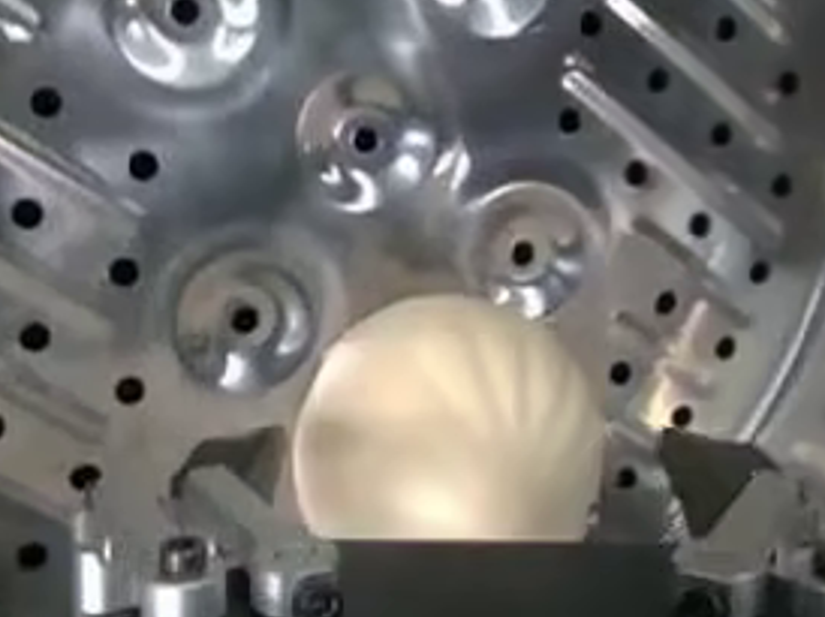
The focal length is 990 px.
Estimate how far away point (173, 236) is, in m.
0.229
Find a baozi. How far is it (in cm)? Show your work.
Location: (447, 425)
Edges: (299, 418), (597, 418)
Span in pixels = 597 - 299 = 298 px
Actual span ≈ 7.4 cm
Distance from the camera = focal length · actual span / span in pixels = 990 · 7.4 / 298 = 24.6 cm
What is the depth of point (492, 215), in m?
0.249
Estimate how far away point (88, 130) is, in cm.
21.9
